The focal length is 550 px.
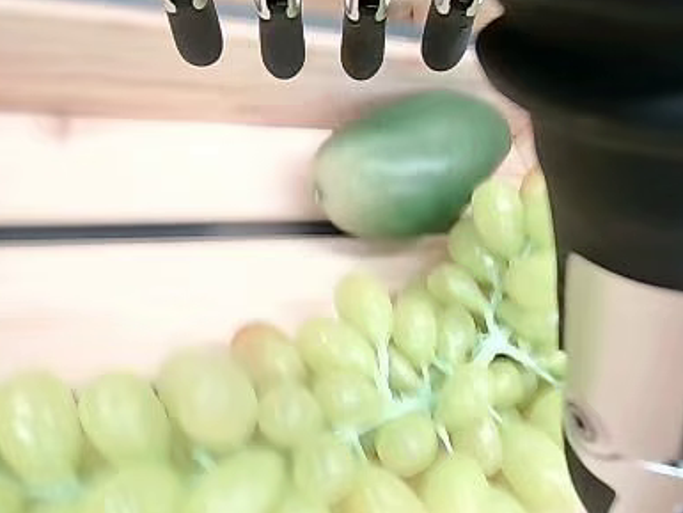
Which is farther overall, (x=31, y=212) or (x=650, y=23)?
(x=31, y=212)

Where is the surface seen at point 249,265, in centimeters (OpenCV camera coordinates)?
(-4.2, 0.4, 25.5)

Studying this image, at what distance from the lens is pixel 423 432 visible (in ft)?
0.658

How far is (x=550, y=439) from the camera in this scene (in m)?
0.210

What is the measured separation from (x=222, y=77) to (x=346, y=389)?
0.153m

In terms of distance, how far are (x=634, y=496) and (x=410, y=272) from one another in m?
0.199

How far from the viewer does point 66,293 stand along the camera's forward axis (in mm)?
222

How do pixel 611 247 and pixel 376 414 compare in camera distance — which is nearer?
pixel 611 247

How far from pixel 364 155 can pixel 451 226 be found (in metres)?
0.056

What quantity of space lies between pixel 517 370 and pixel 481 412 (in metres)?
0.025

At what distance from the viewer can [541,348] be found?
8.86 inches

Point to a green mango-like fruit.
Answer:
[410,158]

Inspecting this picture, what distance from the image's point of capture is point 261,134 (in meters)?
0.286

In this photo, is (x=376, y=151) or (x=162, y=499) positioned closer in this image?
(x=162, y=499)

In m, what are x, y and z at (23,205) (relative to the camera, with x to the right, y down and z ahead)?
(-0.132, -0.022, 0.232)

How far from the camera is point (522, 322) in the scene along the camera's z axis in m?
0.225

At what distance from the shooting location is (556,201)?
0.069 m

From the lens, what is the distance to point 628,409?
0.253ft
